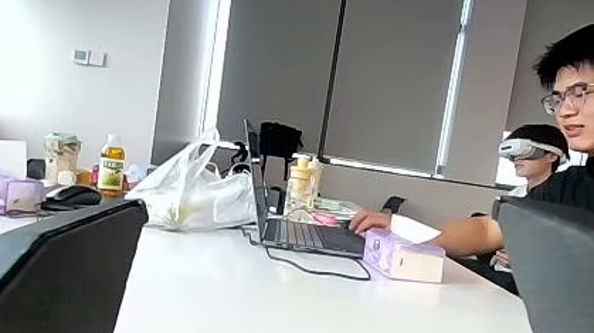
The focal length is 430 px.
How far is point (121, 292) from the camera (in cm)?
8.9
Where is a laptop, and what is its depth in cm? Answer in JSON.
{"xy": [281, 234], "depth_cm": 88.4}
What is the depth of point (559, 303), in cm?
7.4
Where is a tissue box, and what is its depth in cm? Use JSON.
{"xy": [401, 260], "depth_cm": 68.6}
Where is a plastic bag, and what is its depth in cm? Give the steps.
Position in the image: (187, 196)
Opposite edges: (167, 160), (221, 227)
Size in the image = √((221 - 167)² + (227 - 160)²) = 86 px
True size ≈ 17.2 cm
Distance from the camera = focal length × true size / size in the image = 430 × 17.2 / 86 = 86.0 cm
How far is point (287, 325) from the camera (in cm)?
43.3
